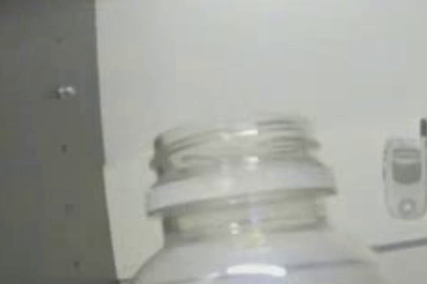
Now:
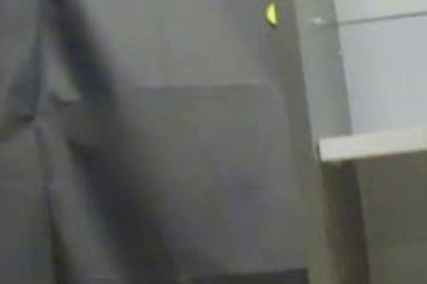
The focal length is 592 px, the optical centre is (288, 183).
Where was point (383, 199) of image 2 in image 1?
hidden
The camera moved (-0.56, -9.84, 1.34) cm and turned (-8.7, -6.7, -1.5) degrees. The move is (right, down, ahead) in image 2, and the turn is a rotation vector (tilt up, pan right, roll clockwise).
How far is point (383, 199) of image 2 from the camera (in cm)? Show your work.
In image 1: hidden, so can't triangulate
Estimated depth ≈ 63.3 cm
